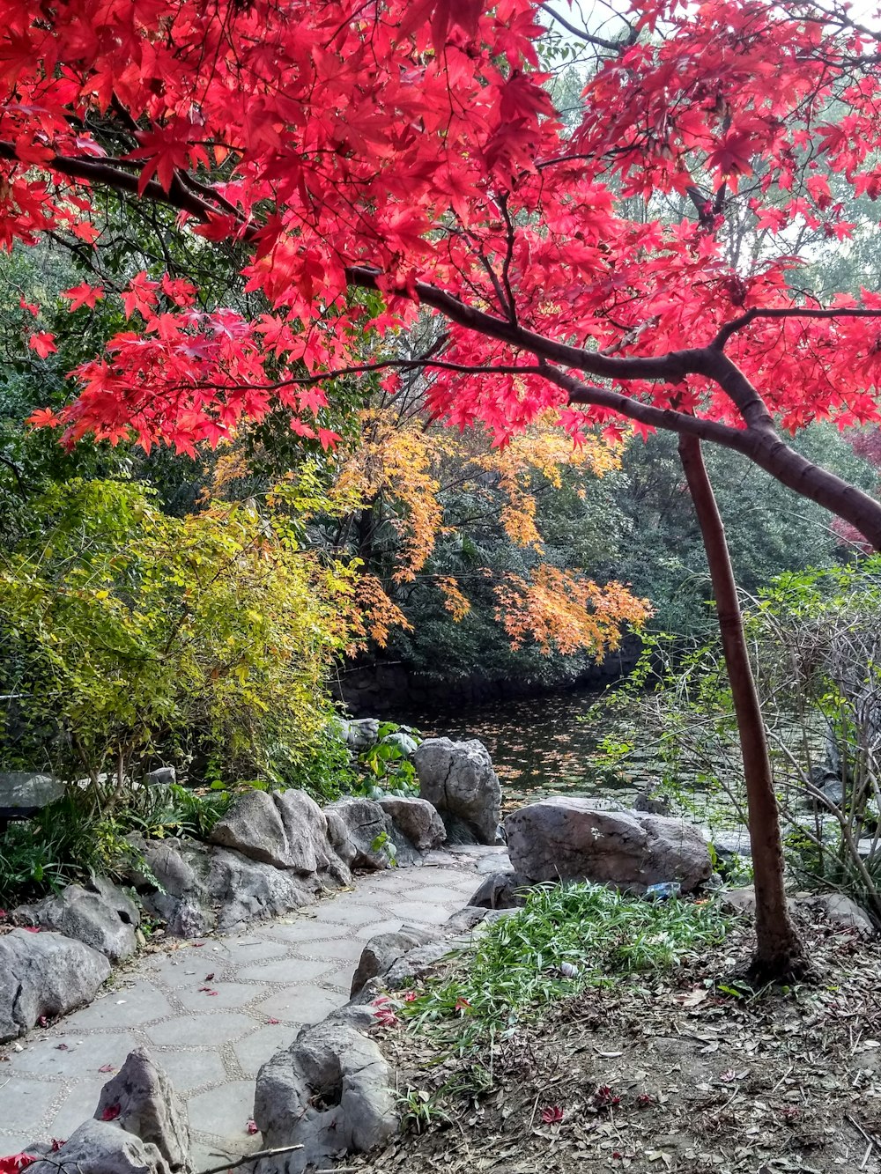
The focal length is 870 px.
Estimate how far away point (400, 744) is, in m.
8.48
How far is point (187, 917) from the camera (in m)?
4.91
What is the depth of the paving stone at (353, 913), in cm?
543.0
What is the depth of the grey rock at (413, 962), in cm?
351.4
